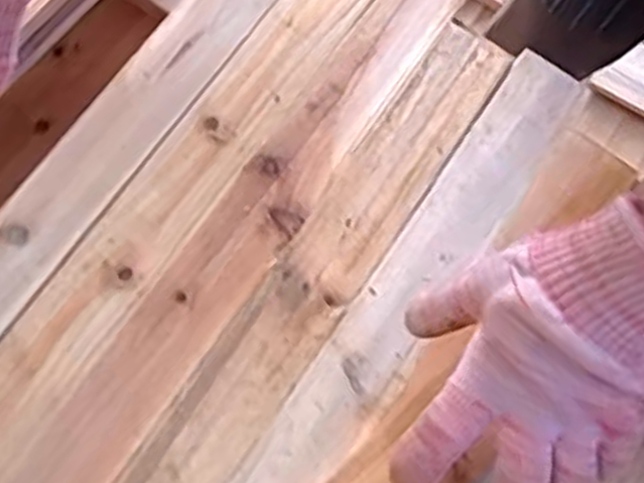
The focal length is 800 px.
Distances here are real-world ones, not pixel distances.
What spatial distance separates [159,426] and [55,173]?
167mm

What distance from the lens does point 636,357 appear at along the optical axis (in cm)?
40.8

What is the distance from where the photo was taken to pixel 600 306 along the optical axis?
39.2cm

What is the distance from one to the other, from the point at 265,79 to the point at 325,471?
9.63 inches

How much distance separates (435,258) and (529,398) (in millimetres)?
128

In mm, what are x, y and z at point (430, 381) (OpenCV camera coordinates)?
(61, 78, 483)

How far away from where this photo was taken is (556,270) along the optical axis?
39.9 cm

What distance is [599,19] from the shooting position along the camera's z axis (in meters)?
0.66

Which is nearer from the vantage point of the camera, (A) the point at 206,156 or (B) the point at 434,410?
(B) the point at 434,410

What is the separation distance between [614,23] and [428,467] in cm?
42.2

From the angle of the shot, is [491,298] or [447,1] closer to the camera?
[491,298]

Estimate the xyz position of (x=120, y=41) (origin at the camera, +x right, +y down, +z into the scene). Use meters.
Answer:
(-0.152, -0.150, 0.574)

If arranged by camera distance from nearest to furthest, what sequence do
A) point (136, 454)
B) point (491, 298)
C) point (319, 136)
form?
point (491, 298) < point (136, 454) < point (319, 136)

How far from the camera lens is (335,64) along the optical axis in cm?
53.3

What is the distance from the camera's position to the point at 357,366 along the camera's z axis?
1.629 feet

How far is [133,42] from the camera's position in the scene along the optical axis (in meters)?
0.57

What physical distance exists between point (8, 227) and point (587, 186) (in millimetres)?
371

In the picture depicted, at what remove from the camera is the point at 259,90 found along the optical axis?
20.51 inches

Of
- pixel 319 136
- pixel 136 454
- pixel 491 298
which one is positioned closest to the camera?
pixel 491 298

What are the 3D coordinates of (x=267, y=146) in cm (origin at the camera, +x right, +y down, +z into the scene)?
(-3.6, -6.2, 51.4)

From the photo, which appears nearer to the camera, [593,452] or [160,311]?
[593,452]

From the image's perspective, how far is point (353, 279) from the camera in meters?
0.51

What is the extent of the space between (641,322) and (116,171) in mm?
305
